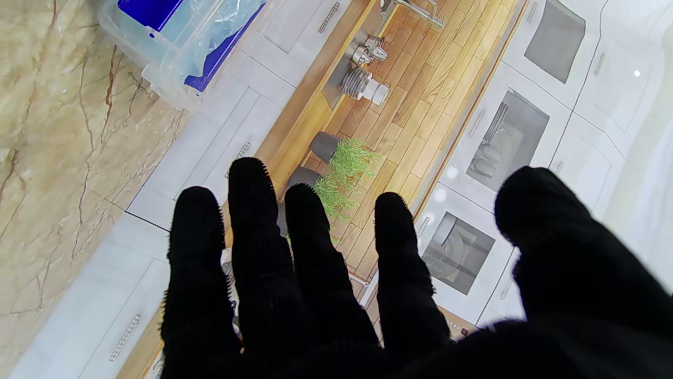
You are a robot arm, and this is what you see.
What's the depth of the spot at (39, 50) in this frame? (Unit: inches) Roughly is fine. 7
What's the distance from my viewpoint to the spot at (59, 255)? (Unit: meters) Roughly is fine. 0.36
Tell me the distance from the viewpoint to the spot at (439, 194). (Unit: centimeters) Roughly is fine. 58
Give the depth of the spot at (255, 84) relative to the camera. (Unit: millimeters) 547
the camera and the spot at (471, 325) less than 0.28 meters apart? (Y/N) N
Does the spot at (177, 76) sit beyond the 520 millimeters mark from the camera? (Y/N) N
